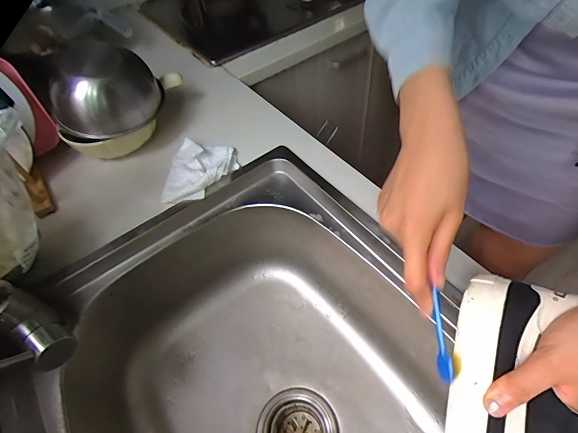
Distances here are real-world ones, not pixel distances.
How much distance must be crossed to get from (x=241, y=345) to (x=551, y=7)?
1.769 feet

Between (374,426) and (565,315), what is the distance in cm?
30.6

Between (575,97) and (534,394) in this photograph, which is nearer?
(534,394)

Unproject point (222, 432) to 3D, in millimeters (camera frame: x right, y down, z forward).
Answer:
(-93, 301, 483)

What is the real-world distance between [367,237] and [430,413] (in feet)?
0.824

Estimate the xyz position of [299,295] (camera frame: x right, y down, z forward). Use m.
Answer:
(0.017, 0.132, 0.582)

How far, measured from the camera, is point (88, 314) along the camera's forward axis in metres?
0.432

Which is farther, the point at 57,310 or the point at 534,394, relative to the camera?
the point at 57,310

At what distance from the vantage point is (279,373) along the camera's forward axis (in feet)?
1.713

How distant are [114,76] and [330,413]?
21.97 inches

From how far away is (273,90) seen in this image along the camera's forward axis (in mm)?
757

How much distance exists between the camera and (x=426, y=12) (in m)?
0.312

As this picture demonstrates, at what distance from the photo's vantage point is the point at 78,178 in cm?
56.1

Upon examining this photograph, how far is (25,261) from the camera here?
0.381m

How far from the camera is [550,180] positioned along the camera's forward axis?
0.484 m

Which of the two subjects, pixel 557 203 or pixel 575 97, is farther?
pixel 557 203

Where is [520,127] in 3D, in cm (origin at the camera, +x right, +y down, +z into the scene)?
(31.9, -12.3, 47.6)

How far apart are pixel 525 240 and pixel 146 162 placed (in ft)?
2.093

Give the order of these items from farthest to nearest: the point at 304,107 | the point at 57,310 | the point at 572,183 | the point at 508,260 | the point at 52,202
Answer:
the point at 304,107
the point at 508,260
the point at 52,202
the point at 572,183
the point at 57,310

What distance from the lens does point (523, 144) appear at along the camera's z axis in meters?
0.485

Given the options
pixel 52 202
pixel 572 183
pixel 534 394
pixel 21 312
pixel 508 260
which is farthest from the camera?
pixel 508 260

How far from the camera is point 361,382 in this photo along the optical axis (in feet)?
1.652

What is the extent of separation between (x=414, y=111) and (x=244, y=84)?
18.62 inches
